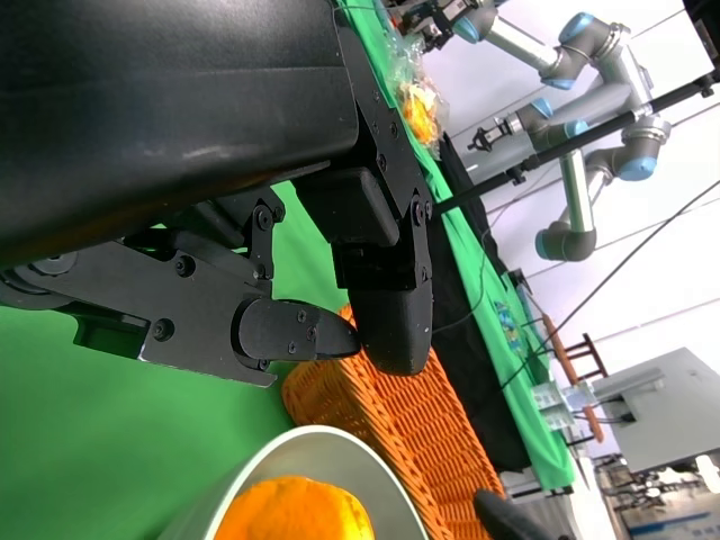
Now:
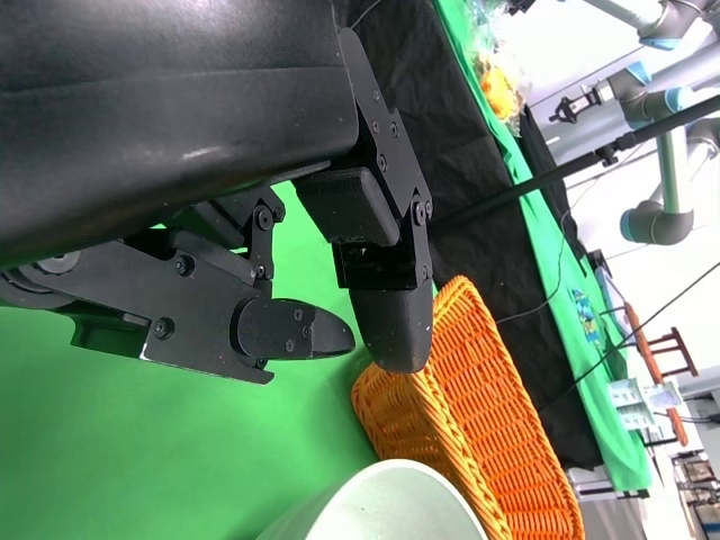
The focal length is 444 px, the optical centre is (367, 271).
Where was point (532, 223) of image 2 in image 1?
[455, 239]
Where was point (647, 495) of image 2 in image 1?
[571, 491]
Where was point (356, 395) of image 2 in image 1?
[286, 391]
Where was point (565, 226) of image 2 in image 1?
[485, 244]
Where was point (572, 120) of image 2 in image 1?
[487, 149]
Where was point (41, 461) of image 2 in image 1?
out of view
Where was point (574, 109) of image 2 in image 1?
[488, 139]
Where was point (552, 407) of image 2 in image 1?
[482, 415]
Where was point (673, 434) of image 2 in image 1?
[590, 432]
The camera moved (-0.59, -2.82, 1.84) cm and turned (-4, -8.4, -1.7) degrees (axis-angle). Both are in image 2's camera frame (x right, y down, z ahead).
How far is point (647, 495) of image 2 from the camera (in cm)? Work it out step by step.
Match in image 1: (571, 491)
Lens distortion: small
Without the rotation = (571, 491) rotated by (4, 8.4, 1.7) degrees = (641, 477)
Parallax in y = 477 - 495 = -18 px
Pixels from centre = 477 - 271 = 206 px
Depth = (focal length * move down - pixels from centre * move ahead) / parallax = (444 * (-2.82) - 206 * 1.84) / (-18) = (-1252.08 - 379.04) / (-18) = -1631.12 / (-18) = 90.6 cm
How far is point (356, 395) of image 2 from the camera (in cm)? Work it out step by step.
Match in image 1: (286, 391)
Lens distortion: small
Without the rotation = (286, 391) rotated by (4, 8.4, 1.7) degrees = (350, 355)
Parallax in y = 355 - 395 = -40 px
Pixels from centre = 355 - 271 = 84 px
Depth = (focal length * move down - pixels from centre * move ahead) / parallax = (444 * (-2.82) - 84 * 1.84) / (-40) = (-1252.08 - 154.56) / (-40) = -1406.64 / (-40) = 35.2 cm
